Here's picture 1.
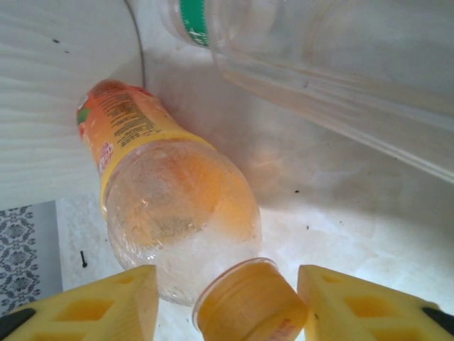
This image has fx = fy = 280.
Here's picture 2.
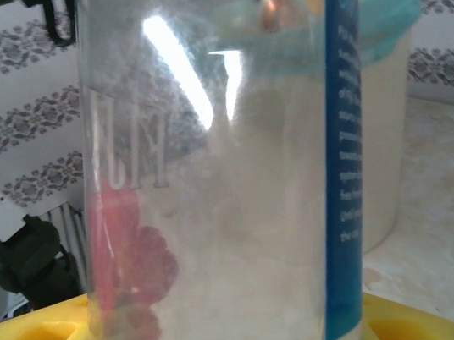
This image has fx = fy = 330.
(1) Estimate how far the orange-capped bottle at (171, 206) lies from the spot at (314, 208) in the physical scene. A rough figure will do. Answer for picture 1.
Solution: Around 7 centimetres.
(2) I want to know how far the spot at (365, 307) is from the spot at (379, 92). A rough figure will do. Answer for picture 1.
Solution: Around 8 centimetres.
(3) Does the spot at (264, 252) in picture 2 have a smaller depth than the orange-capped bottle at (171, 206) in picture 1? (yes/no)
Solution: Yes.
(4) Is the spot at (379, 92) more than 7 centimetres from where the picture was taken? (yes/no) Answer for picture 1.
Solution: Yes.
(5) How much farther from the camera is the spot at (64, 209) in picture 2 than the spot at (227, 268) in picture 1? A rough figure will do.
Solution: 67 centimetres.
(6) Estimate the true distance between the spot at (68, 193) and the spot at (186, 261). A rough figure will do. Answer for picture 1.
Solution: Around 21 centimetres.
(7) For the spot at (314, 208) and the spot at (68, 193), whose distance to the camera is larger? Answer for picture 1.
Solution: The spot at (68, 193).
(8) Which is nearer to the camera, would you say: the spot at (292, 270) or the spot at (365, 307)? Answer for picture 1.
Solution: The spot at (365, 307).
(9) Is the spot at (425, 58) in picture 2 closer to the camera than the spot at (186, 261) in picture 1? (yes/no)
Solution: No.
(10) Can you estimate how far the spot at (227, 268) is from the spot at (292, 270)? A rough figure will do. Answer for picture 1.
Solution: Around 7 centimetres.
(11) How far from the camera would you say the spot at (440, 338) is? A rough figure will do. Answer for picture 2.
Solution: Around 6 centimetres.
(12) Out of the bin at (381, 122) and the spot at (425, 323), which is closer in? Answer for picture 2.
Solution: The spot at (425, 323).
